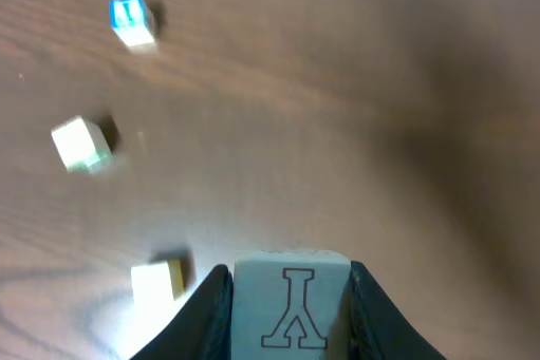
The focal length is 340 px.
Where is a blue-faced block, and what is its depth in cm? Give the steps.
Location: (132, 23)
Edges: (111, 24), (151, 18)
Apparent size = sqrt((151 - 111)^2 + (24 - 18)^2) = 40 px
True size: about 3.5 cm
Depth = focal length * true size / apparent size = 340 * 3.5 / 40 = 29.8 cm
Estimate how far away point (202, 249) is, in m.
0.303
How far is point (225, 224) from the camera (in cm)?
30.7
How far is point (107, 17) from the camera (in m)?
0.342
